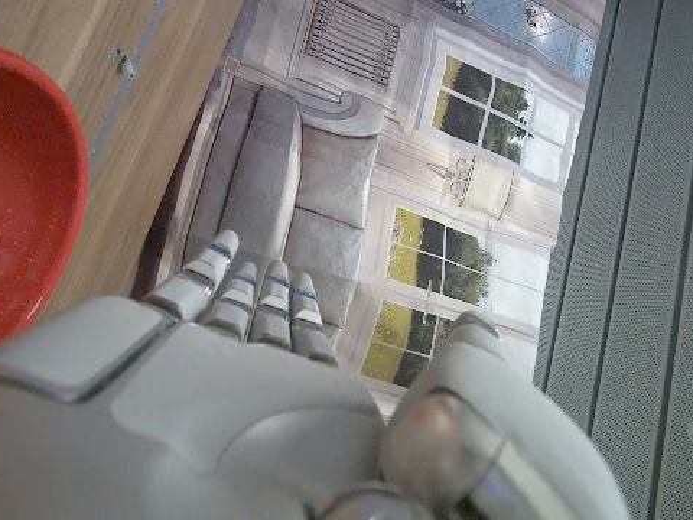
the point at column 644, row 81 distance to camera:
62.4 inches
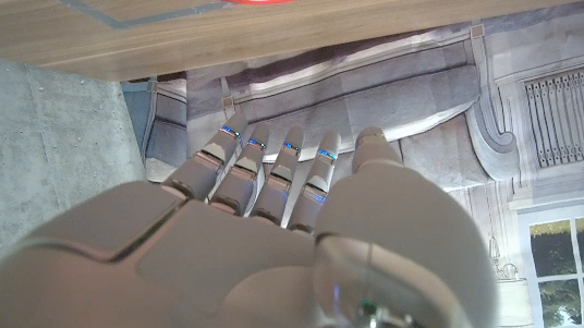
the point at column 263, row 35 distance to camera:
17.4 inches
